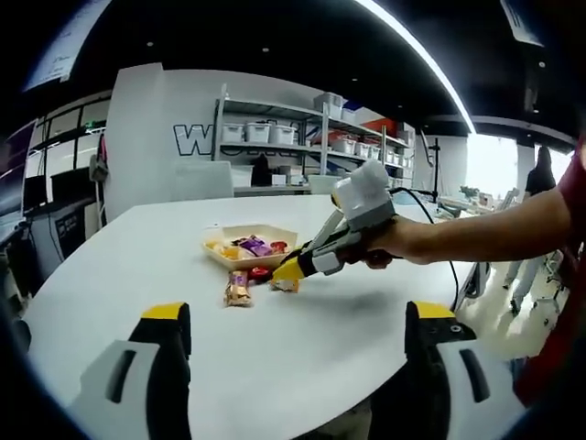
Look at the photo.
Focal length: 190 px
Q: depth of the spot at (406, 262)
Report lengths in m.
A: Roughly 0.381 m from the viewpoint.
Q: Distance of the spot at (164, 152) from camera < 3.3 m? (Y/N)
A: Y
